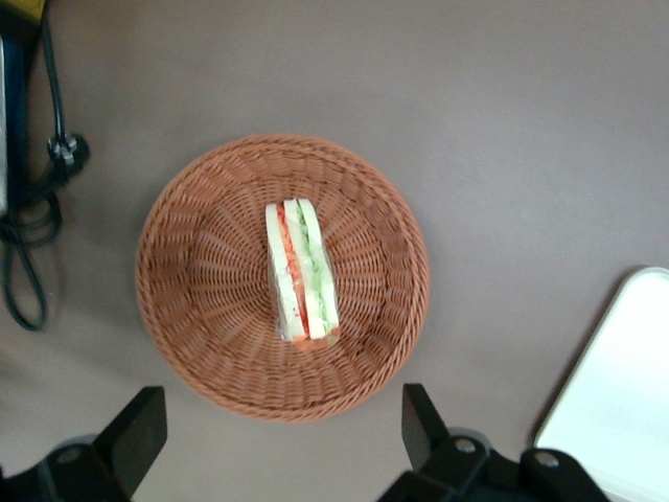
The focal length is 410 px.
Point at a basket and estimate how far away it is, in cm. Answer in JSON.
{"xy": [199, 335], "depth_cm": 45.0}
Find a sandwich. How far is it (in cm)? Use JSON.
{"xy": [301, 274], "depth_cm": 36.0}
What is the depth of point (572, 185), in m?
0.434
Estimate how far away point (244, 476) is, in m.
0.498
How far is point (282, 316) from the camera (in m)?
0.361
